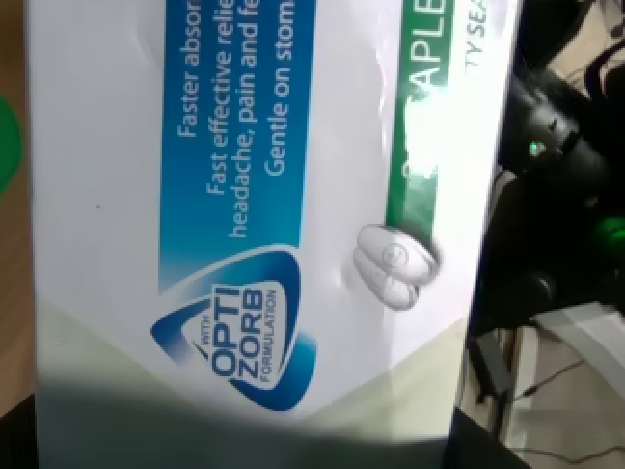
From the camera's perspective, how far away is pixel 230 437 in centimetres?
7.6

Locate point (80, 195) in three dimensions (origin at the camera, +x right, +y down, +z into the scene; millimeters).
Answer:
(-26, -4, 67)

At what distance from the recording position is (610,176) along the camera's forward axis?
0.267 m

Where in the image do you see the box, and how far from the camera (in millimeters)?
[253,215], 70 millimeters

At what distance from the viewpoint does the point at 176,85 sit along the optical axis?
6.5 cm

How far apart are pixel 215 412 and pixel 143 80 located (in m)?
0.040

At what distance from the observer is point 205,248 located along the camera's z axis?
70 mm

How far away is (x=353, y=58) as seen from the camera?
6.7 centimetres

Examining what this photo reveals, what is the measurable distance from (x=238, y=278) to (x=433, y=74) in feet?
0.102

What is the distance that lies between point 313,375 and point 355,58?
3.6 centimetres

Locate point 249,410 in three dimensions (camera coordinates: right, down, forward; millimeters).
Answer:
(-8, 21, 75)

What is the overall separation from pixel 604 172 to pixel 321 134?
0.230 metres

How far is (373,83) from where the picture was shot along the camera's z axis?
6.8 centimetres

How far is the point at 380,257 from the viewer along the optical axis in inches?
2.87

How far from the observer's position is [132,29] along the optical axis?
0.207 ft
